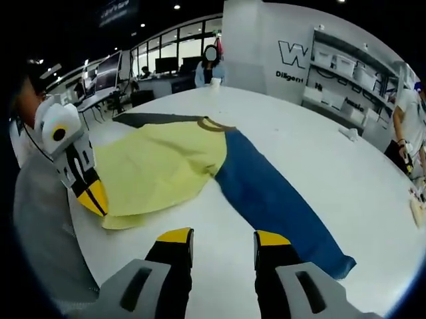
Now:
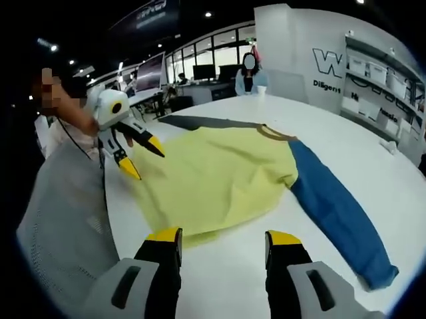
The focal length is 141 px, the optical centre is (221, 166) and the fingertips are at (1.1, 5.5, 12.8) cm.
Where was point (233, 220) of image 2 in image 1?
[152, 207]
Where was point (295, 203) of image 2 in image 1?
[218, 192]
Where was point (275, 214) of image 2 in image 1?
[195, 202]
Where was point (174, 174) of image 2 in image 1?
[116, 171]
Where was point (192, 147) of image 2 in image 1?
[134, 145]
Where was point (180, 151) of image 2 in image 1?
[124, 149]
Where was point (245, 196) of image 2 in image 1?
[167, 186]
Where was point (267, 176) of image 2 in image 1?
[192, 167]
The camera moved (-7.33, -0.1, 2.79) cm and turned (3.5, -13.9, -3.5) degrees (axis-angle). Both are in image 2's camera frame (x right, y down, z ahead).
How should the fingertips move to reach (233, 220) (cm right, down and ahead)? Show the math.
Match in image 1: (152, 207)
Lens distortion: too large to triangulate
Depth ≈ 18.6 cm
Right of the camera ≈ 1.7 cm
Down from the camera ≈ 7.6 cm
From the fingertips = (right, down, depth) − fingertips = (1.7, 7.6, 18.6) − (1.1, 5.5, 12.8) = (0.6, 2.1, 5.8) cm
Would the fingertips close on that exact spot? no
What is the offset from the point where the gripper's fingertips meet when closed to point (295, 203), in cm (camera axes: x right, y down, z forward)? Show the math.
Match in image 1: (218, 192)
Lens distortion: too large to triangulate
Depth ≈ 20.4 cm
Right of the camera ≈ 12.2 cm
Down from the camera ≈ 6.2 cm
From the fingertips = (right, down, depth) − fingertips = (12.2, 6.2, 20.4) − (1.1, 5.5, 12.8) = (11.1, 0.7, 7.6) cm
Would the fingertips close on that exact spot? no
